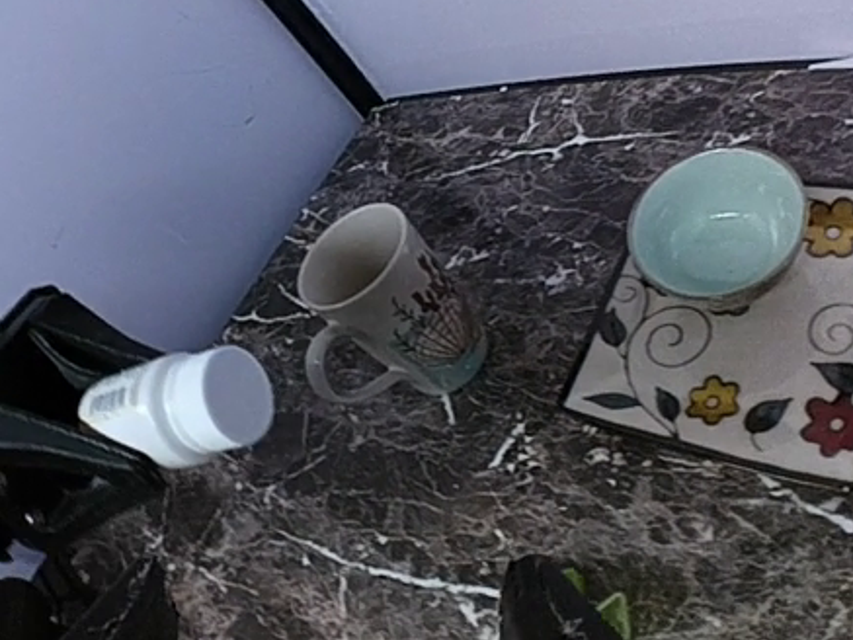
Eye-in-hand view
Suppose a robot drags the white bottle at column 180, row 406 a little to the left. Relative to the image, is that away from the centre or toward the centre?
Away from the centre.
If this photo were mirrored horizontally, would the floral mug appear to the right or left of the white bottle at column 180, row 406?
Left.
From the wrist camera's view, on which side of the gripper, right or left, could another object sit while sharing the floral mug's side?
Right.
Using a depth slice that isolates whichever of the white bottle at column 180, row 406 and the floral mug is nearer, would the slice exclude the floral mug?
Yes.
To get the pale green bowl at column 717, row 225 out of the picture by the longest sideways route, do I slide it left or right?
Left.
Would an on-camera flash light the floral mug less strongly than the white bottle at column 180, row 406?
Yes.
